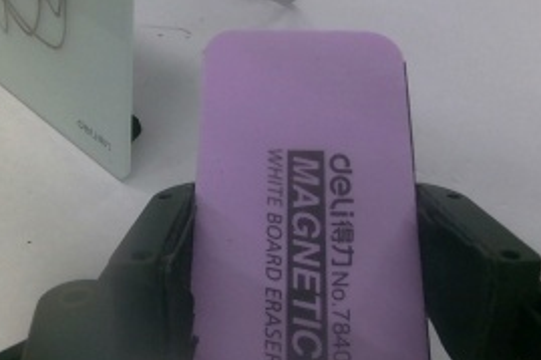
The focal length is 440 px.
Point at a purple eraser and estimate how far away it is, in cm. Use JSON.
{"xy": [310, 354], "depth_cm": 7.6}
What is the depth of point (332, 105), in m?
0.09
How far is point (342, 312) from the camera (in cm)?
7.7
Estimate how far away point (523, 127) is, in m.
0.19
